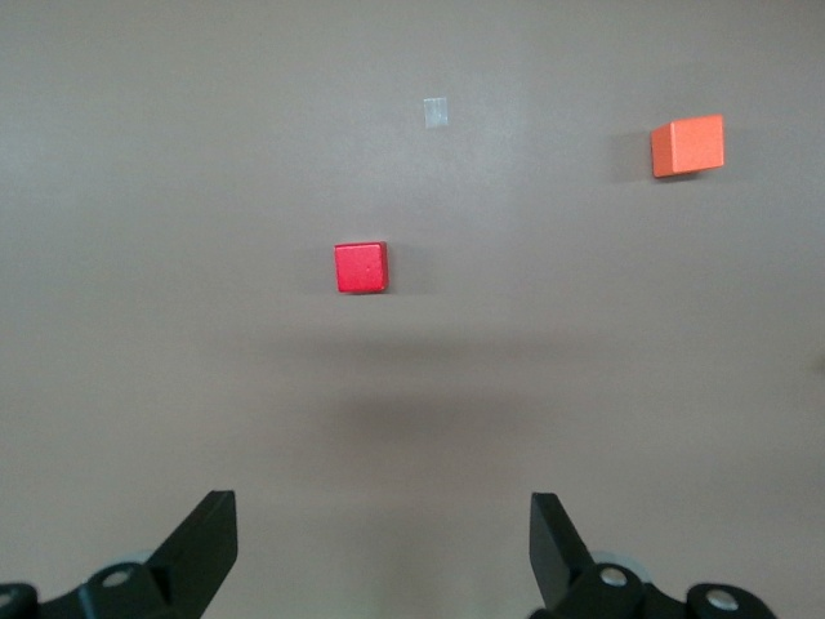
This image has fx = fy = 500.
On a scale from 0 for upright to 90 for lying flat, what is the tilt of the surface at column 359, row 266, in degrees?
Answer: 89°.
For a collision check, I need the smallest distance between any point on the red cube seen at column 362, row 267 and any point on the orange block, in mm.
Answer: 290 millimeters.
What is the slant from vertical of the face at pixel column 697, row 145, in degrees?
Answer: 85°.
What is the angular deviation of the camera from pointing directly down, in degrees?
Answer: 10°.
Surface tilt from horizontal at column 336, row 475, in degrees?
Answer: 0°.
